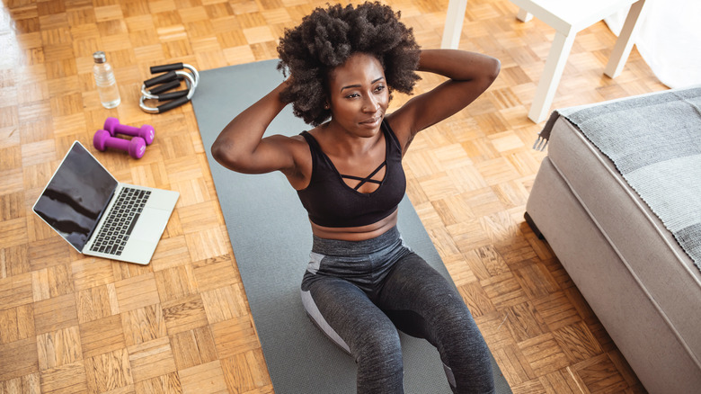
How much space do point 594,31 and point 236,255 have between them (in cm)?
223

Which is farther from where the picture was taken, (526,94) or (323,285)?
(526,94)

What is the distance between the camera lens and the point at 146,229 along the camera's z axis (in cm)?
205

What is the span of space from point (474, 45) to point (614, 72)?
662 millimetres

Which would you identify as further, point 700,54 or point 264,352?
point 700,54

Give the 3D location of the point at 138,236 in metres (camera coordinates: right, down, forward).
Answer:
(-0.73, 0.13, 2.04)

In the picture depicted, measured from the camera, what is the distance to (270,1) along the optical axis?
10.1 feet

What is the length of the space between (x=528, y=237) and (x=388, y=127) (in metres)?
0.87

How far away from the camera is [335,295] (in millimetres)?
1440

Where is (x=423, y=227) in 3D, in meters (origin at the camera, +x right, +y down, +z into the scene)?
(0.26, 0.11, 2.12)

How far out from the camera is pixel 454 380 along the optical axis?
1373 mm

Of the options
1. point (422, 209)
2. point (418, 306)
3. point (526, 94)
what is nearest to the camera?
point (418, 306)

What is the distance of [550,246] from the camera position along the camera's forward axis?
2.03 m

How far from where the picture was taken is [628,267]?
1627 millimetres

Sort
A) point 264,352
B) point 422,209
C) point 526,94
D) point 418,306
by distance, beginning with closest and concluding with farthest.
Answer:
point 418,306 < point 264,352 < point 422,209 < point 526,94

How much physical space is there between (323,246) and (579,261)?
2.73 feet

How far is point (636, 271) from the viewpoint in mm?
1601

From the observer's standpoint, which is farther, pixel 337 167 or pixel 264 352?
pixel 264 352

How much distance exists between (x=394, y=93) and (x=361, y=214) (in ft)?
4.17

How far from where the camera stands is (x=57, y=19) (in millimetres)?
2881

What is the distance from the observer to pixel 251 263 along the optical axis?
1.97 m

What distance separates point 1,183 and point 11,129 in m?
0.31

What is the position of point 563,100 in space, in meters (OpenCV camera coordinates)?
(0.96, -0.43, 2.66)
